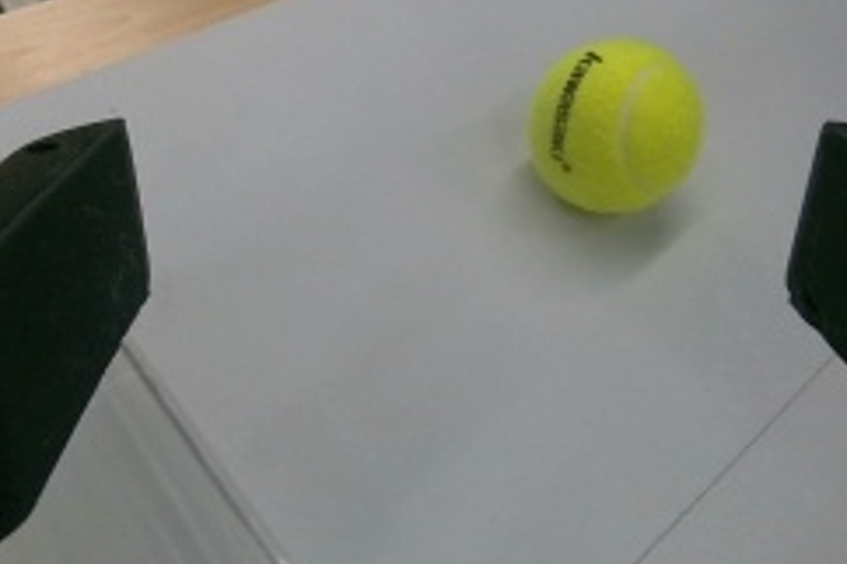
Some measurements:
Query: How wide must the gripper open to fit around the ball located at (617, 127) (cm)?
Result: ~6.1 centimetres
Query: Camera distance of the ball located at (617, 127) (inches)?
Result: ~10.4 inches
